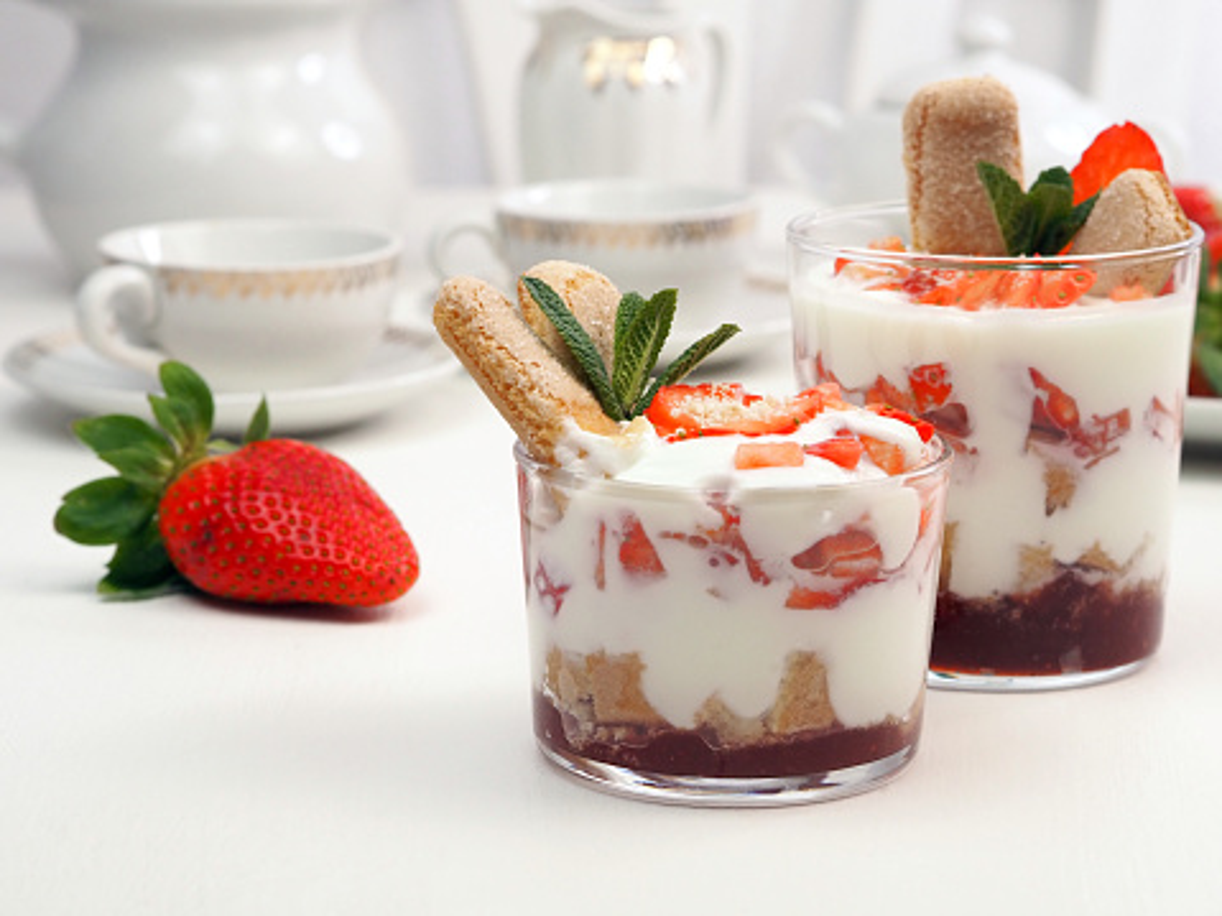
Is the white teapot at pixel column 881, row 123 more distant from the camera than 20 in? Return JSON.
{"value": true}
From the camera, how far is the white teacup at pixel column 243, row 299 (inches)? Return JSON.
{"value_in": 34.3}
Estimate how far from the lens the strawberry trifle dessert at pixel column 1019, row 378 is. Use inches. Return JSON.
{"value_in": 25.8}
Tell me how far into the scene the fresh whole strawberry at pixel column 233, row 511 sits, measured from the camera. Use inches. Return JSON.
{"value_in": 28.1}
How far is the teapot lid from where the picture was taken (inches)? Return JSON.
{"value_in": 42.2}
